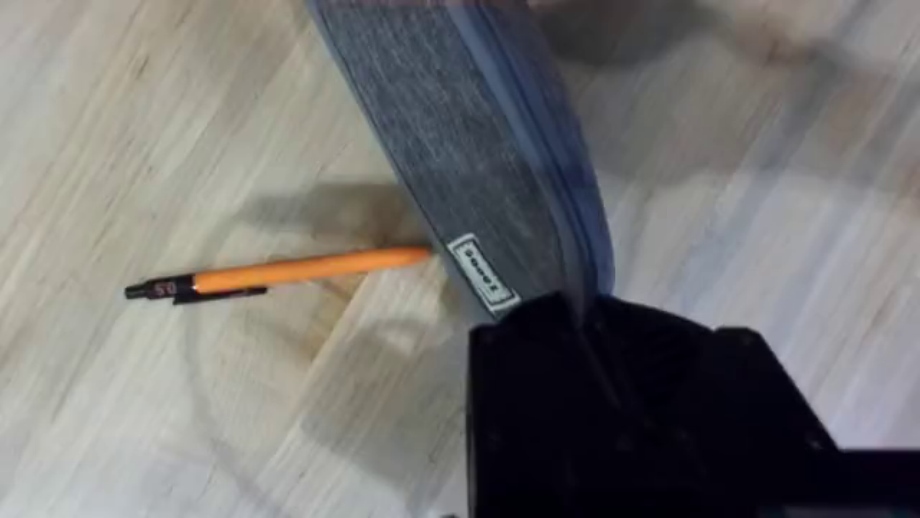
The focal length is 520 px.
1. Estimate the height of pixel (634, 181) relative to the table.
Its height is 0.0 cm.
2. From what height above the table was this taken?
It's 26.9 cm up.
